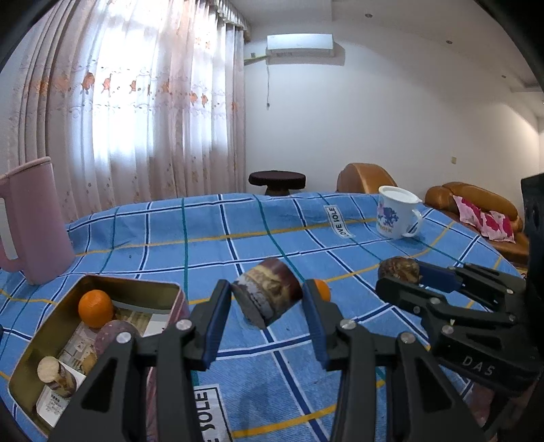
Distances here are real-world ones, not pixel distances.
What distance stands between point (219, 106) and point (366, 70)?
180.9 cm

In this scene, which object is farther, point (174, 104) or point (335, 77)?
point (335, 77)

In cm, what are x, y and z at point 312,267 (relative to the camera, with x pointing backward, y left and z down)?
(-30.3, -7.0, 5.1)

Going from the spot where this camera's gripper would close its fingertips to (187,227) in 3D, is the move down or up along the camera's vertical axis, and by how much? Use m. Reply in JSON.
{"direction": "up", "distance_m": 0.044}

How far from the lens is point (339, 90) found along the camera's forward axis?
192.8cm

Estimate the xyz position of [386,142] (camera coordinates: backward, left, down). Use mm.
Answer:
(-2037, -1459, -1090)

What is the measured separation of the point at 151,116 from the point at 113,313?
1.358m

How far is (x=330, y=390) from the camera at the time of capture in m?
0.129

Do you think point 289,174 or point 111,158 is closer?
point 111,158

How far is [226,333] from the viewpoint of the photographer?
0.190 meters

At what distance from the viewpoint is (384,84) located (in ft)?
5.673

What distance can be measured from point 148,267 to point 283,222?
261 mm

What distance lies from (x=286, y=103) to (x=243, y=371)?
263.4cm

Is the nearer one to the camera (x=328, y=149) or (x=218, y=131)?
(x=218, y=131)

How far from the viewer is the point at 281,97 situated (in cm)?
214.6

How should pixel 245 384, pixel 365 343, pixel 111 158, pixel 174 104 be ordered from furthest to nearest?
pixel 174 104 → pixel 111 158 → pixel 245 384 → pixel 365 343

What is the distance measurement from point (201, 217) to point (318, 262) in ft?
0.759

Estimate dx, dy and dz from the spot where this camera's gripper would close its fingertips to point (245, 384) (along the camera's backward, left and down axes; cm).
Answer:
(-0.8, 1.7, 9.1)

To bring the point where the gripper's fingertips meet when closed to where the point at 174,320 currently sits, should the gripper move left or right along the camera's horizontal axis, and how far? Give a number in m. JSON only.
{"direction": "left", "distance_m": 0.078}

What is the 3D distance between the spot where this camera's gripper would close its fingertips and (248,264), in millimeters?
177

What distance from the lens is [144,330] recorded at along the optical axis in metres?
0.176

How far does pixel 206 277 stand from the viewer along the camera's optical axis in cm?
27.2

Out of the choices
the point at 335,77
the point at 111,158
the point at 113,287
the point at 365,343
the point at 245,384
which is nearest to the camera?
the point at 365,343

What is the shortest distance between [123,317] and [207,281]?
0.123m

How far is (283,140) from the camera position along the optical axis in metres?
2.360

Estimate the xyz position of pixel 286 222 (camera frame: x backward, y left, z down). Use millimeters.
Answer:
(-411, -40, -21)

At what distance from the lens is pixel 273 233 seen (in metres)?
0.396
